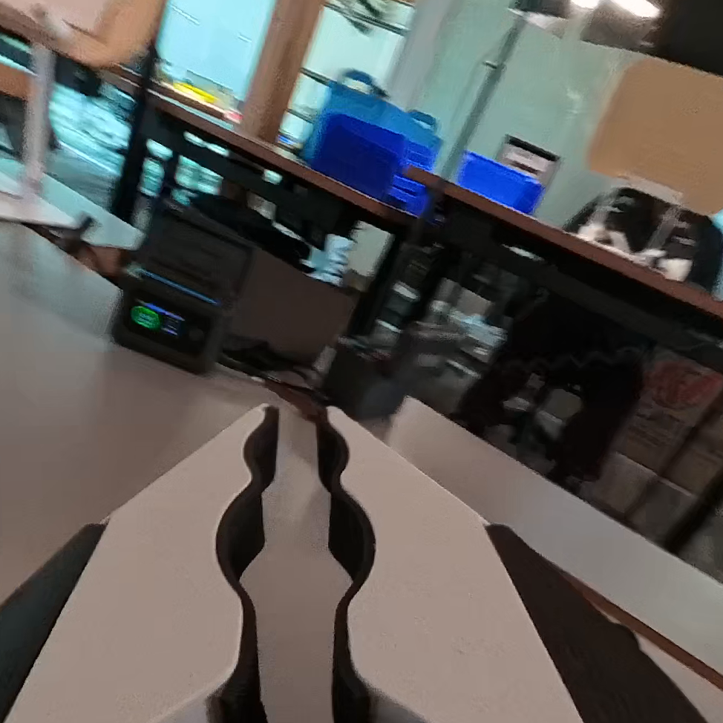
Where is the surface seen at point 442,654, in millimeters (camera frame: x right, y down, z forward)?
(10, 37, 70)

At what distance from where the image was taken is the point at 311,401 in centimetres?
45.4

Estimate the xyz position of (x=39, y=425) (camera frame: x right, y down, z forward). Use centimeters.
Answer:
(-16.2, 3.5, 28.1)

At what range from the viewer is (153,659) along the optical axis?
0.216ft

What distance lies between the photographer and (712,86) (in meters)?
1.432

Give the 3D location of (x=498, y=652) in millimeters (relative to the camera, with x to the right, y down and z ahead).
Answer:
(17, 37, 71)

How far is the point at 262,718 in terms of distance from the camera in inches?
7.11

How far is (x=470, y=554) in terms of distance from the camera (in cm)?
8.8

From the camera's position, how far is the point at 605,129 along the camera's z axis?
1555 mm

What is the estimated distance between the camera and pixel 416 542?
3.55 inches

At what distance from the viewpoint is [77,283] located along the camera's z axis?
19.05 inches

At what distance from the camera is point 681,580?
462 mm
